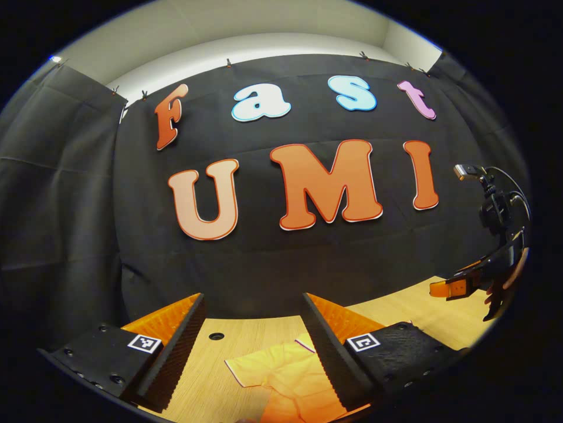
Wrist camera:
How far from the camera would you say the spot at pixel [246, 113] is in cm? Answer: 66.0
depth of the spot at pixel [133, 184]
In cm, please. Answer: 61.1
Tell me by how much the spot at pixel [266, 114] is farther from the camera than the spot at pixel [192, 304]. In cm, please. Answer: 54.3
How far does the spot at pixel [266, 114] sit from the spot at pixel [325, 89] in cm? Answer: 31.0
